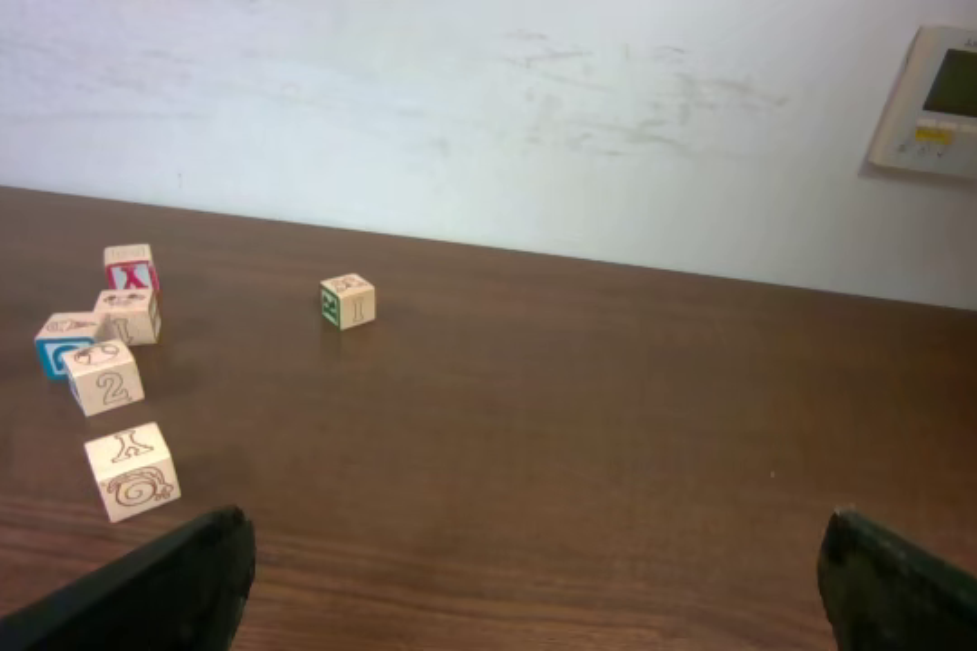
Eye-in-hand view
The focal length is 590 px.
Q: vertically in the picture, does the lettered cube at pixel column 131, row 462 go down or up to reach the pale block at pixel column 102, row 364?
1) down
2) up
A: 2) up
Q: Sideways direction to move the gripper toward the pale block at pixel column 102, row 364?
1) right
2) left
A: 2) left
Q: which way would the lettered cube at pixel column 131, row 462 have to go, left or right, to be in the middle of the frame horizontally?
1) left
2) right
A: 2) right
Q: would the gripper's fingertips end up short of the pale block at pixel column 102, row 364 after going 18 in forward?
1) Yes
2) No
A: 2) No
